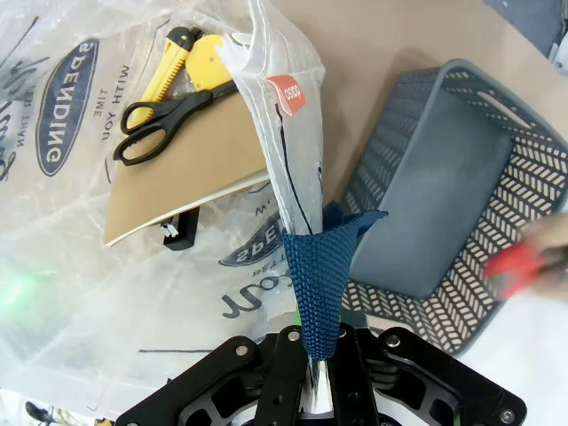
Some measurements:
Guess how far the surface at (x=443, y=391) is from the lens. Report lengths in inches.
That's 3.0 in.
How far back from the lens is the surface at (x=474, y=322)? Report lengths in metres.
Somewhere near 0.350 m.
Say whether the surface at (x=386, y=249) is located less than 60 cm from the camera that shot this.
Yes
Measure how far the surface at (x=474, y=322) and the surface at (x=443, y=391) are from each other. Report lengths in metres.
That's roughly 0.349 m.
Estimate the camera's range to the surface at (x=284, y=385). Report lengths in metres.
0.081 m, roughly.
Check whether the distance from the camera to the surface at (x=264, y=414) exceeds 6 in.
No
